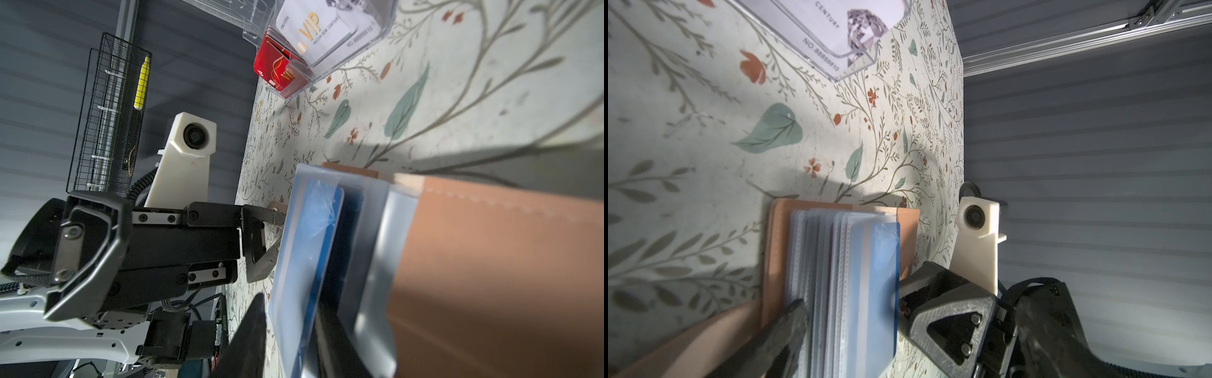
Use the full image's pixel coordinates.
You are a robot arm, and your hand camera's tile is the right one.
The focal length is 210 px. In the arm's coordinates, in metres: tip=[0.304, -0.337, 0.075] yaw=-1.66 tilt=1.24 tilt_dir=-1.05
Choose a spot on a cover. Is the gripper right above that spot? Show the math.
Cover: at (775, 244)
Where the gripper would land: (855, 301)
Offset right in the image ≈ -0.024 m
Offset up in the image ≈ 0.028 m
Image right, in the arm's axes = (cos(yaw), sin(yaw)) = (cos(-1.66), sin(-1.66)) = (-0.089, -0.996)
Image up, in the arm's axes = (-sin(yaw), cos(yaw)) = (0.996, -0.089)
Move = offset right × image right + offset up × image up = -0.024 × (-0.089, -0.996) + 0.028 × (0.996, -0.089) = (0.030, 0.021) m
Target = tip + move = (0.304, -0.337) + (0.030, 0.021) = (0.334, -0.316) m
Distance to move = √(0.030² + 0.021²) = 0.037 m
Lined up (within 0.02 m)? 0.037 ≥ 0.02, so no
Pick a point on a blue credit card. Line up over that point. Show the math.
Blue credit card: at (883, 261)
Where the gripper would land: (855, 301)
Offset right in the image ≈ 0.026 m
Offset up in the image ≈ 0.013 m
Image right, in the arm's axes = (cos(yaw), sin(yaw)) = (cos(-1.66), sin(-1.66)) = (-0.089, -0.996)
Image up, in the arm's axes = (-sin(yaw), cos(yaw)) = (0.996, -0.089)
Move = offset right × image right + offset up × image up = 0.026 × (-0.089, -0.996) + 0.013 × (0.996, -0.089) = (0.011, -0.027) m
Target = tip + move = (0.304, -0.337) + (0.011, -0.027) = (0.315, -0.364) m
Distance to move = √(0.011² + (-0.027)²) = 0.029 m
Lined up before the move (within 0.02 m)? 0.029 ≥ 0.02, so no
